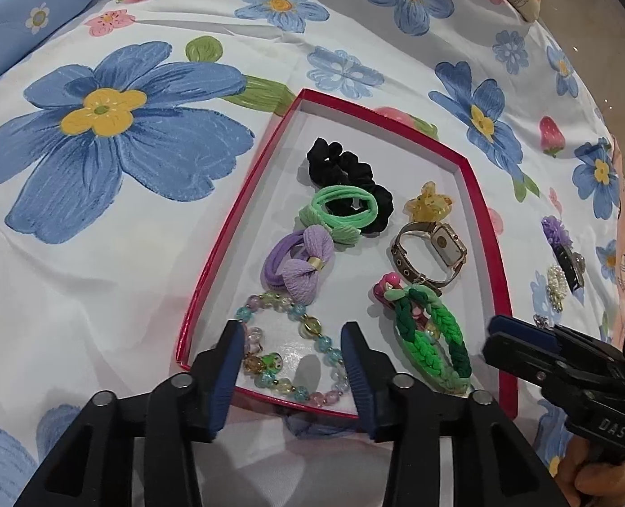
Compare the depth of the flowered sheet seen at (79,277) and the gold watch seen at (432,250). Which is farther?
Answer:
gold watch
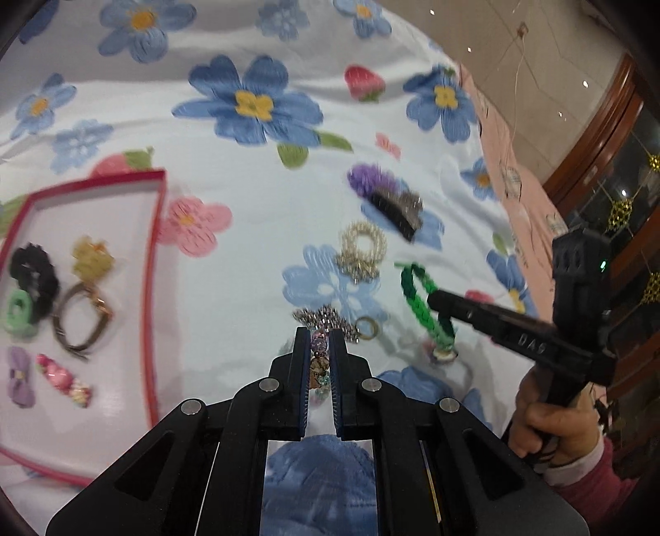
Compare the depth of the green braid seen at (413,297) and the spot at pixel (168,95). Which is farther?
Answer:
spot at pixel (168,95)
